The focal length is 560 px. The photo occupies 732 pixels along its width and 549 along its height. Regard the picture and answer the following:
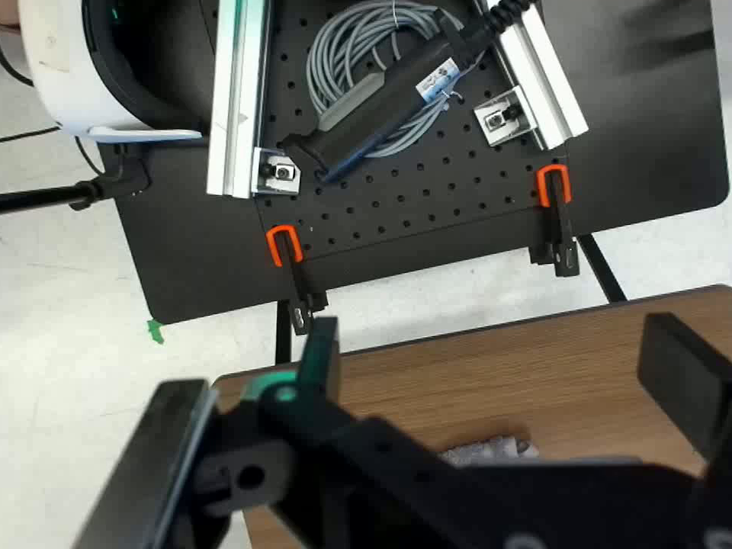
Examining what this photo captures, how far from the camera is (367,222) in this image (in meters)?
0.630

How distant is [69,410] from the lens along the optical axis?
58.12 inches

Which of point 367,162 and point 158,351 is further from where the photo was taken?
point 158,351

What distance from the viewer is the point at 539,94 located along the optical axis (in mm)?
565

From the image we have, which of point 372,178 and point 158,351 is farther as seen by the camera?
point 158,351

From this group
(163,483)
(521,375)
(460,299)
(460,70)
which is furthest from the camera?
(460,299)

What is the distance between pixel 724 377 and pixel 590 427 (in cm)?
59.6

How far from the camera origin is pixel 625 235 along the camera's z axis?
1291mm

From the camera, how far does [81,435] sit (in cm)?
148.9

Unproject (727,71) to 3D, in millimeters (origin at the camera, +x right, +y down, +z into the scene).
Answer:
(800, -451, 1198)

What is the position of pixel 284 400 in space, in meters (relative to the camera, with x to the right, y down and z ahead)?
(-0.016, 0.026, 0.116)

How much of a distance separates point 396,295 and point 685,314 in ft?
2.641

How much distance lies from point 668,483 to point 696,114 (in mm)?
617

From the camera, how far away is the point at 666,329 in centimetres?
14.3

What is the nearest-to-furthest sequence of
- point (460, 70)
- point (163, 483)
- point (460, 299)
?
1. point (163, 483)
2. point (460, 70)
3. point (460, 299)

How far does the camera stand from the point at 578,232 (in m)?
0.617

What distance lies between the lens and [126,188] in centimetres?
63.6

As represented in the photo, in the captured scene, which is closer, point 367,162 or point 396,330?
point 367,162

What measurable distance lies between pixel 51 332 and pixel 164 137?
107.8 cm

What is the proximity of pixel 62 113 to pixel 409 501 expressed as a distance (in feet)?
1.935

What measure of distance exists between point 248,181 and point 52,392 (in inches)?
45.96

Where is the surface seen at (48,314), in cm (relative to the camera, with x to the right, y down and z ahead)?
(-78.1, 9.9, 143.0)

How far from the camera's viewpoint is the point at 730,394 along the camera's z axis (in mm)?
118
